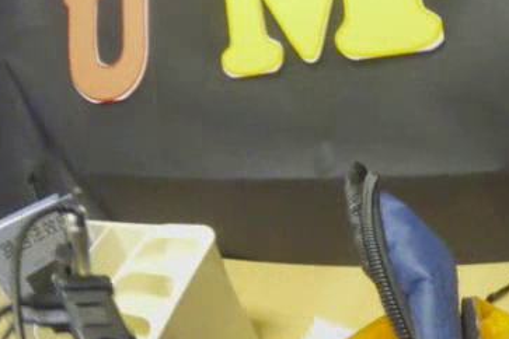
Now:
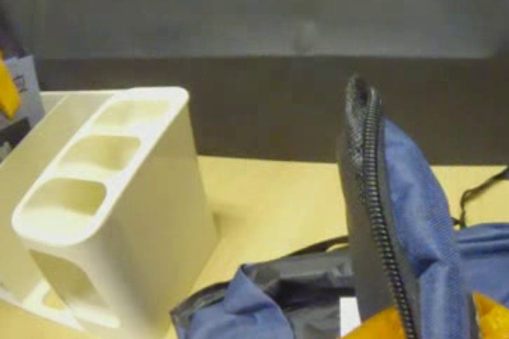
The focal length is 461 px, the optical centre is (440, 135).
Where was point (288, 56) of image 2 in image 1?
[313, 176]
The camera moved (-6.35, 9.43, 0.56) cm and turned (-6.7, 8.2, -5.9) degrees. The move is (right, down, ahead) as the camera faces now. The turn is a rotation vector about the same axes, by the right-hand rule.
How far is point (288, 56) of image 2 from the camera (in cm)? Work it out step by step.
Same point in image 1: (313, 176)
Lens distortion: too large to triangulate
Depth ≈ 60.7 cm
